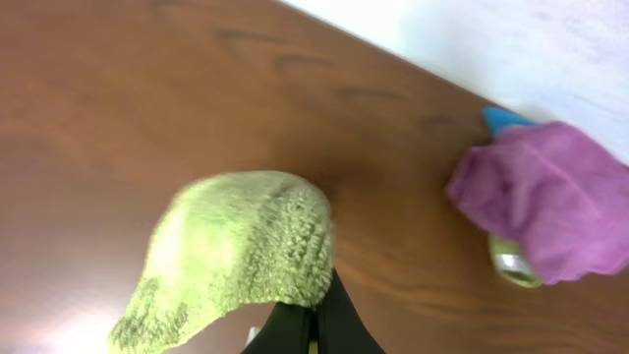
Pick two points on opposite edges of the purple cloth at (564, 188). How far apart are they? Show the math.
Actual span ~ 15.5 cm
Edges: (519, 241), (600, 146)
Span in pixels = sqrt((600 - 519)**2 + (241 - 146)**2) = 125 px
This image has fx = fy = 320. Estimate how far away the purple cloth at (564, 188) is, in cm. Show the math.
Distance from the camera = focal length * actual span / span in pixels = 320 * 15.5 / 125 = 39.7 cm
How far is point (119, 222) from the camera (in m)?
0.386
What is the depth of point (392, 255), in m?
0.425
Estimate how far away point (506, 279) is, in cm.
43.7
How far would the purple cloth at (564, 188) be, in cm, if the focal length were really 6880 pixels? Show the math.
Distance from the camera = focal length * actual span / span in pixels = 6880 * 15.5 / 125 = 853.1 cm
